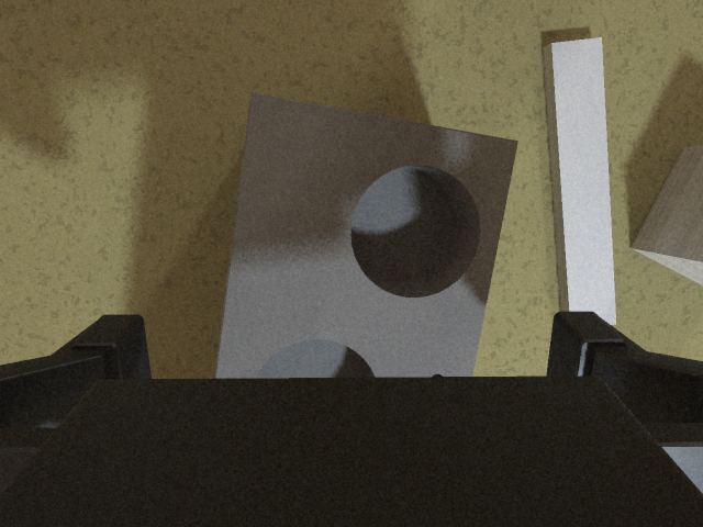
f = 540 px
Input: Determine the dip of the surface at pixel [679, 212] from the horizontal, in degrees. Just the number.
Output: 90
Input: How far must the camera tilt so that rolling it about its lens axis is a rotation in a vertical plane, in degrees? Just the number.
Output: 78
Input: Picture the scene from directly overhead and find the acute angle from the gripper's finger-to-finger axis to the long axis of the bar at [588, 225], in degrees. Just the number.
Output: 83
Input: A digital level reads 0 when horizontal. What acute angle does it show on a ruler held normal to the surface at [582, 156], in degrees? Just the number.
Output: 90
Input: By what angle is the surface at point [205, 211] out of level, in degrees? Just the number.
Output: 0
